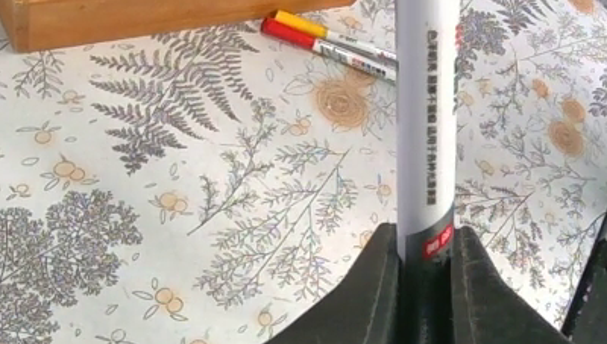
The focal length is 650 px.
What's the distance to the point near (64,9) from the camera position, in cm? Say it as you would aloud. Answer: forty-two centimetres
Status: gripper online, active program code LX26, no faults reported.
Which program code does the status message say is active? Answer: The active program code is LX26.
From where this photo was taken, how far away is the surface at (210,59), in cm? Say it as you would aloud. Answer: forty-nine centimetres
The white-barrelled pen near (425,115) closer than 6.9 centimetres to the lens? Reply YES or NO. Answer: NO
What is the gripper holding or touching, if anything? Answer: A white marker with dark printed text
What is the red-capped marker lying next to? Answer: The red-capped marker is lying next to a yellow-capped marker on the patterned surface.
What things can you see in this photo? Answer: There are white markers with coloured caps, the edge of a wooden object, a dark gripper and a surface patterned with ferns and flowers.
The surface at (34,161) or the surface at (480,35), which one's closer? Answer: the surface at (34,161)
